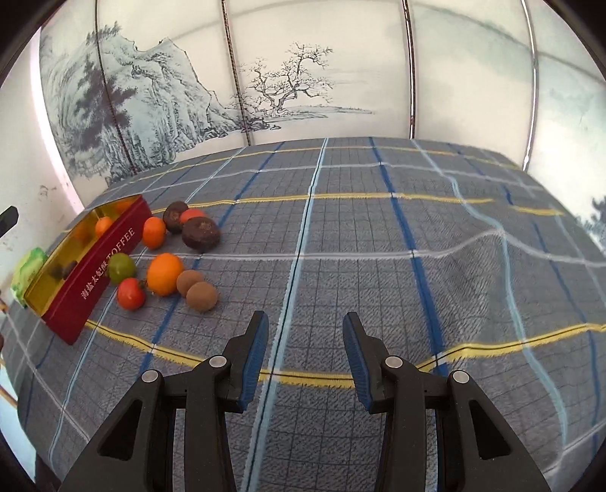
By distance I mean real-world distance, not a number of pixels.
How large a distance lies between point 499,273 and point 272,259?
8.10 inches

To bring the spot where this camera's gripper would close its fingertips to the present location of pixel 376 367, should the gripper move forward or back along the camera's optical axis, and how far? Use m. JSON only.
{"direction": "back", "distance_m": 0.051}

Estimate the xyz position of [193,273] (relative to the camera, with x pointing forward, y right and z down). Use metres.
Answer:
(0.184, -0.095, 0.014)

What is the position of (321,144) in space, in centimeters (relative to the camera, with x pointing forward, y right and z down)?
(47.1, 3.9, -24.8)

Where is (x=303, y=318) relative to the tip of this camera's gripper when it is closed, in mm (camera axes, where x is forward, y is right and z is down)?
(33, -1, 7)

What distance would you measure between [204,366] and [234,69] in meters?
0.73

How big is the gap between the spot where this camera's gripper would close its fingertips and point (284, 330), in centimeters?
3.4

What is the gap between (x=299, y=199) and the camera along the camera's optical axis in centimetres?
28.8

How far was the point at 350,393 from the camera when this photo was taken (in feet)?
0.39

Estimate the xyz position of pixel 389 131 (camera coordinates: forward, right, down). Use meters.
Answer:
(0.565, 0.245, -0.358)

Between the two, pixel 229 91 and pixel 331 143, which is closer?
pixel 331 143

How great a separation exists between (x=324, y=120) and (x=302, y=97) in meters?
0.09

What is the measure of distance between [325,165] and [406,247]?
226mm

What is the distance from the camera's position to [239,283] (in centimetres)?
19.4

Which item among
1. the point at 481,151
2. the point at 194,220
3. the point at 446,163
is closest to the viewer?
the point at 194,220

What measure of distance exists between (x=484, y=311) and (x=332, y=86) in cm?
62.8

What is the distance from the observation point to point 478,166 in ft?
1.14

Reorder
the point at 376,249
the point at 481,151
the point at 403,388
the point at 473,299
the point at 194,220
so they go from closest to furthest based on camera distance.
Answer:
the point at 403,388 < the point at 473,299 < the point at 376,249 < the point at 194,220 < the point at 481,151

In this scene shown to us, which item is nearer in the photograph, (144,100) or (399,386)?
(399,386)

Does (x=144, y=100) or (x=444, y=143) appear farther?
(x=144, y=100)

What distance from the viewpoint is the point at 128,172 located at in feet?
2.27

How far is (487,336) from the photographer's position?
11.8 cm

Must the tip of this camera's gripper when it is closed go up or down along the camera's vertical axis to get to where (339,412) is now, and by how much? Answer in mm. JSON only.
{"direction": "down", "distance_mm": 52}

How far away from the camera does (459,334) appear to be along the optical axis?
0.414 ft

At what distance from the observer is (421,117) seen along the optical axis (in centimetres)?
51.2

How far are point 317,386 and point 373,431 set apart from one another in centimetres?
4.4

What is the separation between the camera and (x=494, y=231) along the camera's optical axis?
171mm
